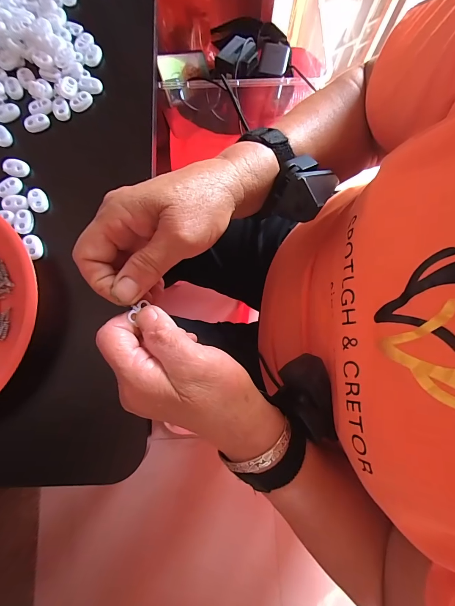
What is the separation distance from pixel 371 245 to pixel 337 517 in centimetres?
20.7

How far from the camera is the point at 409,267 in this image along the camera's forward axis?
170 mm

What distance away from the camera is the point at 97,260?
0.191 m

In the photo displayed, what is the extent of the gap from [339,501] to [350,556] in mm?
42

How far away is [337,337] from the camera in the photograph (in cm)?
21.1

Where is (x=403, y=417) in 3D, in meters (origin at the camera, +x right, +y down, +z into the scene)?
(0.097, 0.063, 0.166)

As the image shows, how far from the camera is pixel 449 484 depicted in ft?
0.465

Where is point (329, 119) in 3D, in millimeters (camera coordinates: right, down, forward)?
(88, -159, 260)

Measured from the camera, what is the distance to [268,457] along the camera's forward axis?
0.195 meters

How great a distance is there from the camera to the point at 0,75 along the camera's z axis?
0.293 meters

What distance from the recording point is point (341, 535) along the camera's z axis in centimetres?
23.1

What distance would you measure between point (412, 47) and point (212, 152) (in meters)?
0.480

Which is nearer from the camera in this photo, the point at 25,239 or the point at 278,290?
the point at 25,239

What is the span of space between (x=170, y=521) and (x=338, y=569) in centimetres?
94.1

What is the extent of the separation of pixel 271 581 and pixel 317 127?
123.7 cm

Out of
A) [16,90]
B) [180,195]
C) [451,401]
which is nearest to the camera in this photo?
[451,401]

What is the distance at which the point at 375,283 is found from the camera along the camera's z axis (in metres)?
0.187

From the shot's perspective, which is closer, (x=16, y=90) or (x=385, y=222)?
(x=385, y=222)

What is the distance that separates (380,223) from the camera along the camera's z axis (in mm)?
187

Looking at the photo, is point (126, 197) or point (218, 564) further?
point (218, 564)

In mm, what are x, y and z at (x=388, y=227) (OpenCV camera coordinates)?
(98, -46, 182)

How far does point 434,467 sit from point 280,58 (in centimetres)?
72.0

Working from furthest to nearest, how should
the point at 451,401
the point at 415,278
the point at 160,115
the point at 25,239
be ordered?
the point at 160,115
the point at 25,239
the point at 415,278
the point at 451,401
